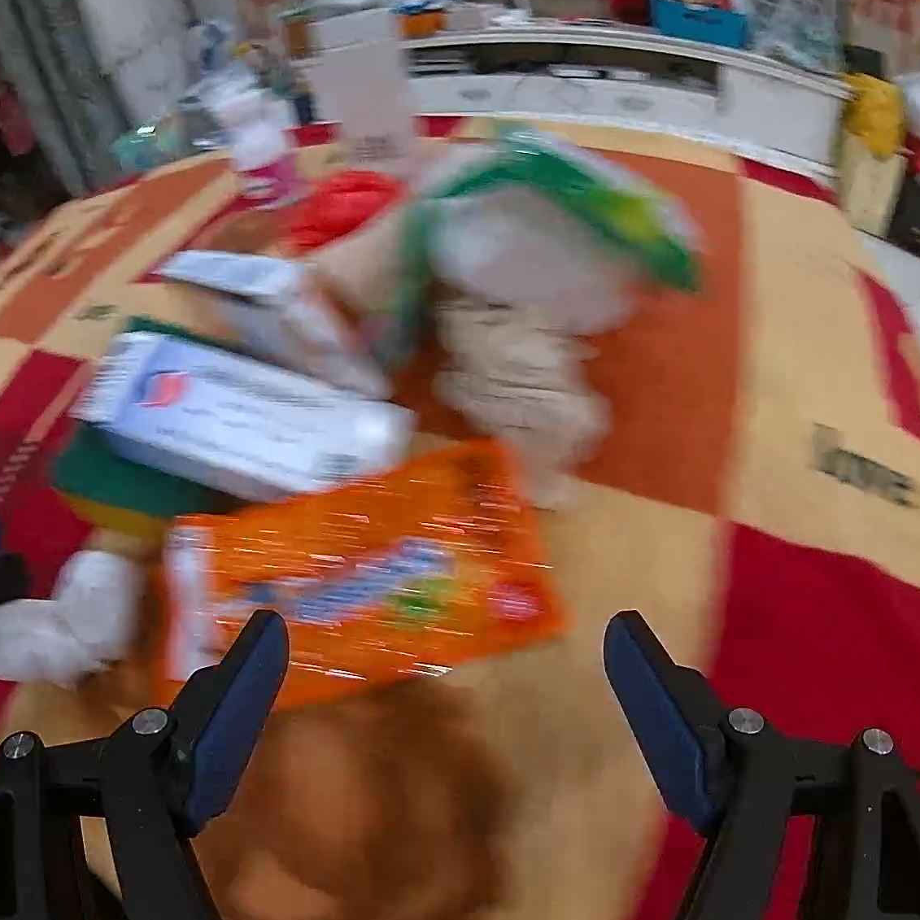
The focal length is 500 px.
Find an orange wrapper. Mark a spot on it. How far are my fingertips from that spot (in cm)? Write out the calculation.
Where the fingertips would meet: pixel (442, 626), depth ≈ 12.9 cm
Orange wrapper: pixel (414, 569), depth ≈ 15.2 cm
Forward = object depth - fingertip depth = 15.2 - 12.9 = 2.3 cm
Right of the fingertips ≈ -0.8 cm
Down from the fingertips ≈ -1.2 cm
Distance = sqrt(forward^2 + right^2 + down^2) = sqrt(2.3^2 + (-0.8)^2 + (-1.2)^2) = 2.7 cm
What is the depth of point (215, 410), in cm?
16.8
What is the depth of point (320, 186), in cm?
23.3
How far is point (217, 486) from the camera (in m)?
0.174
